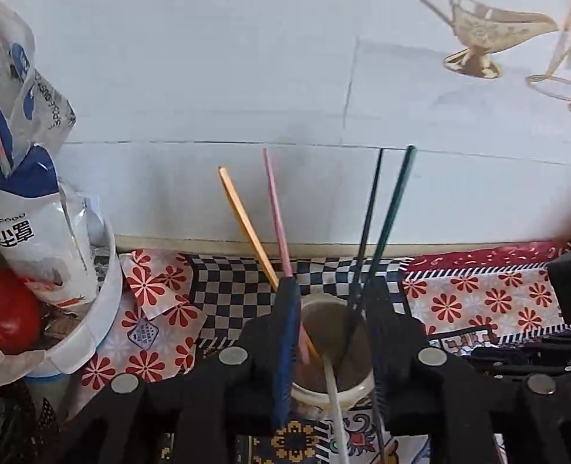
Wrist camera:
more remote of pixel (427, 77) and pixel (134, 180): pixel (134, 180)
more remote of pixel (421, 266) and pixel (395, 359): pixel (421, 266)
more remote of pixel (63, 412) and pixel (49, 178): pixel (63, 412)
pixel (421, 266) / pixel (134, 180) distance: 33.1 centimetres
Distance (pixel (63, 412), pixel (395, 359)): 34.5 centimetres
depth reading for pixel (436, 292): 40.4 centimetres
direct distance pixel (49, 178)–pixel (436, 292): 40.7 centimetres
